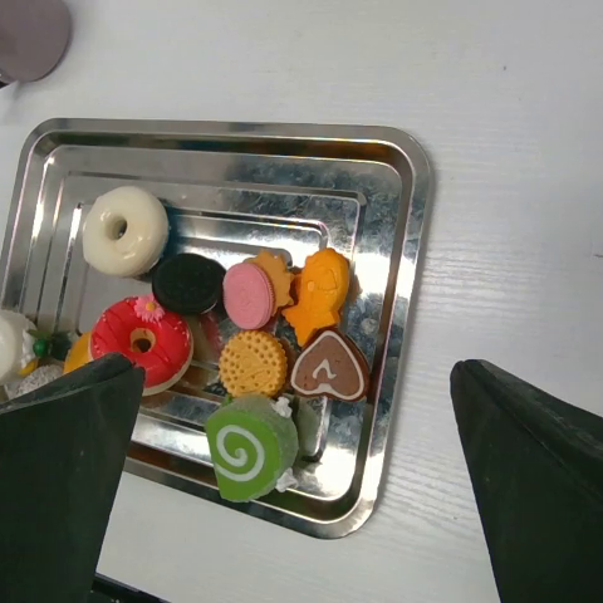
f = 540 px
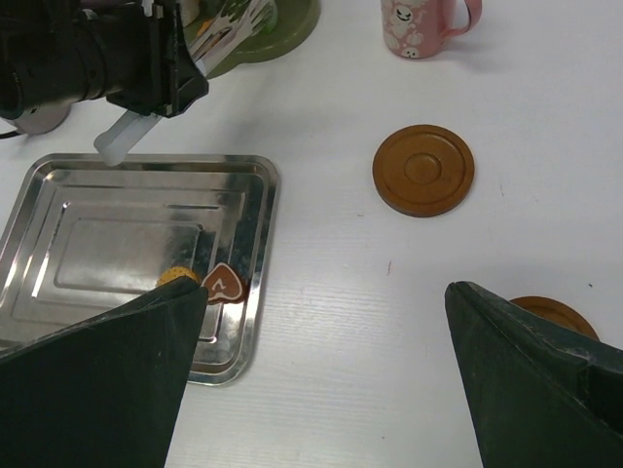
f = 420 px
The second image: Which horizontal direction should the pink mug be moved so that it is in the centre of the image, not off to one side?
left
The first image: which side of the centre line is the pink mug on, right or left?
left
